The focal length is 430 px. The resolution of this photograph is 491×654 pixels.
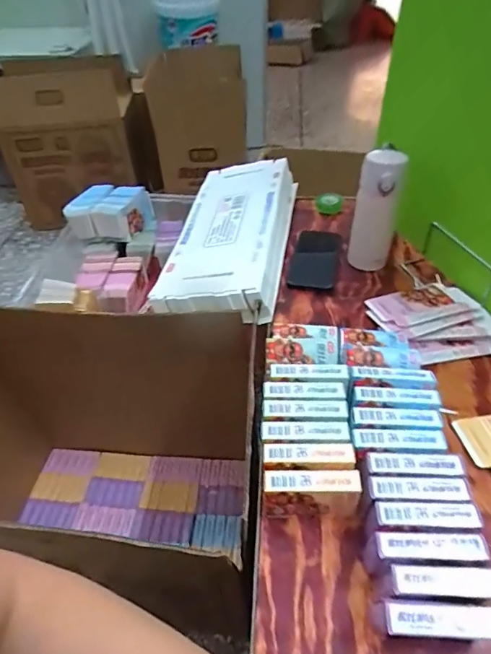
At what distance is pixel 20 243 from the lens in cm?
200.3

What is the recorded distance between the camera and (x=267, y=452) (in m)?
0.441

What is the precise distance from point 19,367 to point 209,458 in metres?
0.483

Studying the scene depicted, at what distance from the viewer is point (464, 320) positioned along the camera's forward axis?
2.064 feet

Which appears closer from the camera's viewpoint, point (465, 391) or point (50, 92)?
point (465, 391)

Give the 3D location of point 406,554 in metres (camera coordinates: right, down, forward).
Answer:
(0.137, 0.193, 0.368)

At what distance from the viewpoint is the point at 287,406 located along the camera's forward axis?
0.481m

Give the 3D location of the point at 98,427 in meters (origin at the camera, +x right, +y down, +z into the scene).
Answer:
(-0.361, 0.248, 1.064)

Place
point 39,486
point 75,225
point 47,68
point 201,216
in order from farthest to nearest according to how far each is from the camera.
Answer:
point 47,68, point 39,486, point 75,225, point 201,216

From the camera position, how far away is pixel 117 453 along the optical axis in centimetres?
109.7

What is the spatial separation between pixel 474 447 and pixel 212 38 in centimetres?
168.3

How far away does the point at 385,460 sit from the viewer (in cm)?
42.9

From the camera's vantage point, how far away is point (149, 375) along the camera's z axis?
0.916 metres

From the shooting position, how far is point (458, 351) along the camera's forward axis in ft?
1.995

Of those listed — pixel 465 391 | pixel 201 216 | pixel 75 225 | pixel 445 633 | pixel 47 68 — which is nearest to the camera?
pixel 445 633

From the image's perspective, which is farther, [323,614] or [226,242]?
[226,242]

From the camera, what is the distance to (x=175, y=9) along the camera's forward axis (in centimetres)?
150.3

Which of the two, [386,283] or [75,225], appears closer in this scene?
[386,283]

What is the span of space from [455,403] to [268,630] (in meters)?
0.338

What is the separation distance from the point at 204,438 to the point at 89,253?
507mm

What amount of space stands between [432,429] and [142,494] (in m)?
0.774

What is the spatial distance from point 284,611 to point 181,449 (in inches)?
27.47

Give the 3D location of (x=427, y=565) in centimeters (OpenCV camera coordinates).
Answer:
(15.2, 19.9, 36.2)
